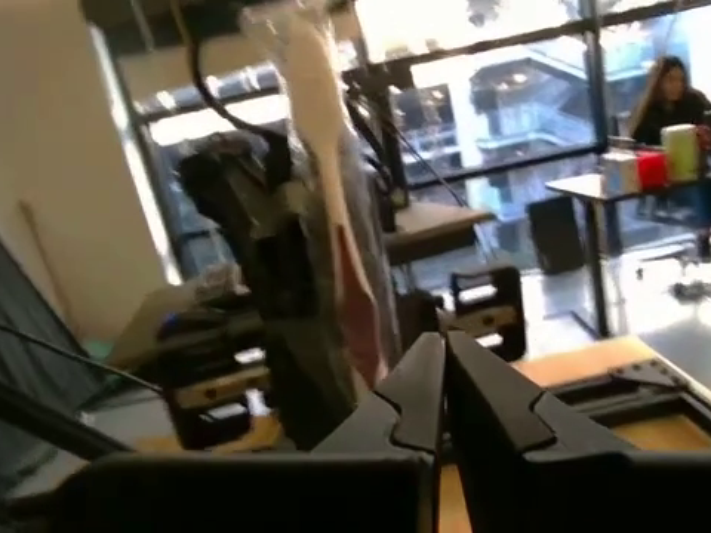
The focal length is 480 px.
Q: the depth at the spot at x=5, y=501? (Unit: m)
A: roughly 0.54 metres
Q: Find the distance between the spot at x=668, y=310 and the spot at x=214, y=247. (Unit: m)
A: roughly 2.94 metres
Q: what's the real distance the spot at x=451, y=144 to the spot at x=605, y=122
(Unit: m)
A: roughly 1.09 metres
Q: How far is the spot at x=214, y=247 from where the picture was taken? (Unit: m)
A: roughly 3.50 metres
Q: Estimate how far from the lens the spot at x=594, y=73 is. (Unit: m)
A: roughly 3.10 metres
